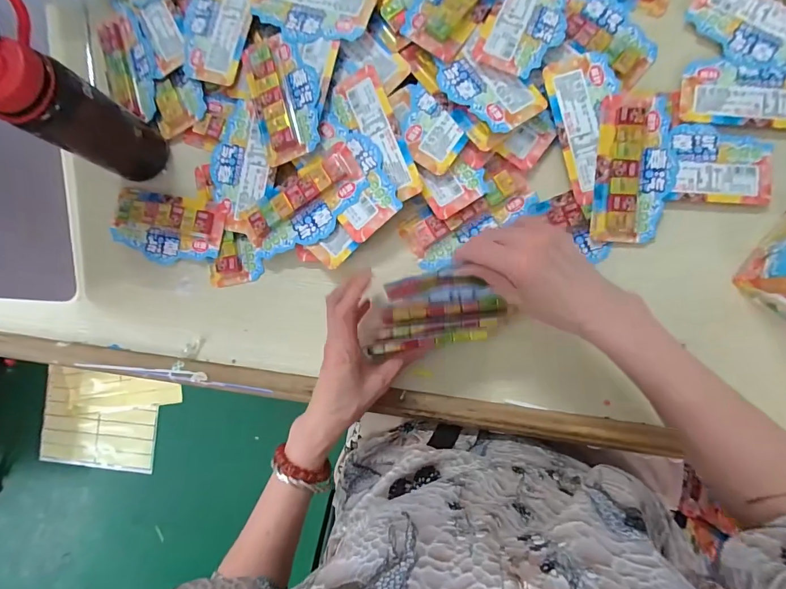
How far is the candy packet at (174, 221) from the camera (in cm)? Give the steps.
Edge pixels: (113, 219), (222, 237)
Real size ≈ 12.9 cm
Size in the image = √((222 − 113)² + (237 − 219)²) = 110 px
Focal length ≈ 390 px
Distance = focal length × real size ÷ size in the image = 390 × 12.9 ÷ 110 = 45.7 cm
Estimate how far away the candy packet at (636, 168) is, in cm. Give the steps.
Edge pixels: (641, 93), (626, 244)
Real size ≈ 15.4 cm
Size in the image = √((641 − 626)² + (244 − 93)²) = 152 px
Distance = focal length × real size ÷ size in the image = 390 × 15.4 ÷ 152 = 39.5 cm
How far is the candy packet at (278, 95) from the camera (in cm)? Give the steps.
Edge pixels: (266, 39), (301, 156)
Real size ≈ 13.2 cm
Size in the image = √((301 − 266)² + (156 − 39)²) = 122 px
Distance = focal length × real size ÷ size in the image = 390 × 13.2 ÷ 122 = 42.2 cm
